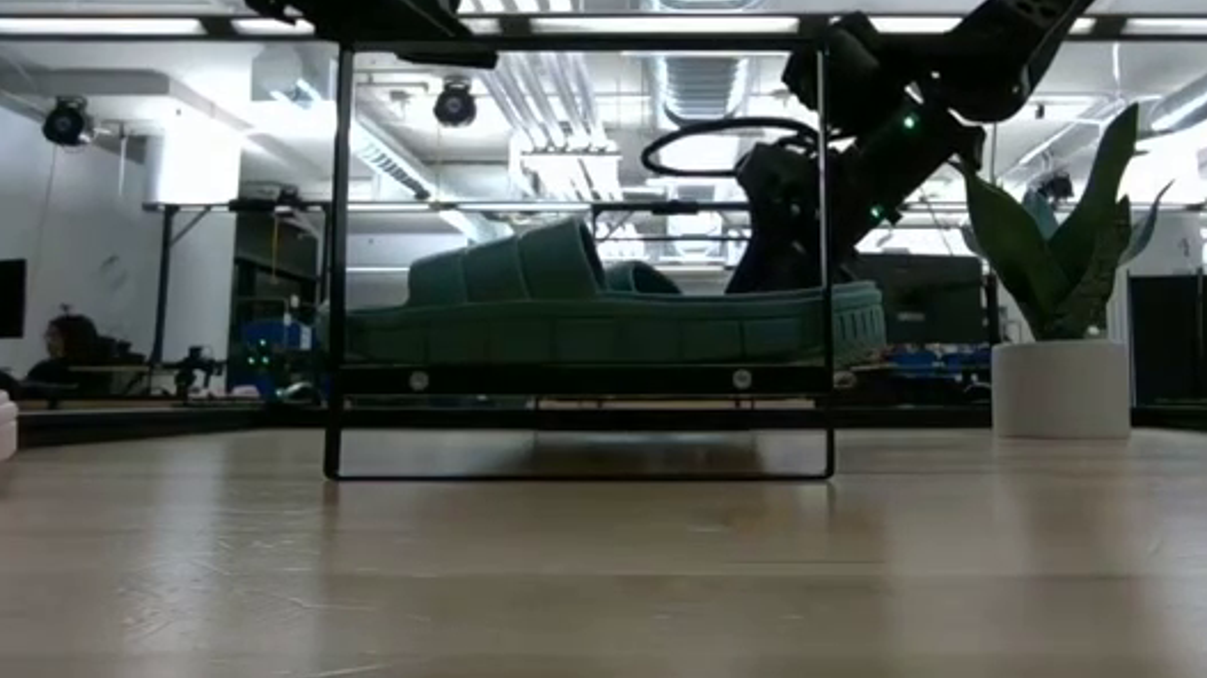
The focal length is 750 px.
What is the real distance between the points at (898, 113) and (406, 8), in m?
0.323
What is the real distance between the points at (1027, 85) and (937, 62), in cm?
6.9
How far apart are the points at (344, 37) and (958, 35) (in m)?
0.385
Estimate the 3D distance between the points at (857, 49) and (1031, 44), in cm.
11.6
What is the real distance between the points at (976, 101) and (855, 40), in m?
0.102
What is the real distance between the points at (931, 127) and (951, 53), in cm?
4.8
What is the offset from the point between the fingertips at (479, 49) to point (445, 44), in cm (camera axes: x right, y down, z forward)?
-1.4, 0.6, -2.6
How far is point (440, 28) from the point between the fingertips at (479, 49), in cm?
3.3
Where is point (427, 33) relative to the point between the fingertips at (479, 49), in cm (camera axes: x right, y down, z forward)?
-2.4, 0.1, -2.9
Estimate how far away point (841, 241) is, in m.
0.544
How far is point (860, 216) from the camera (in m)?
0.534
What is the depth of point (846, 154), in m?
0.536
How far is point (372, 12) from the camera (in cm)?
44.9
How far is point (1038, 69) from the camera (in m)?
0.508
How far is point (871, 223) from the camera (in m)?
0.541
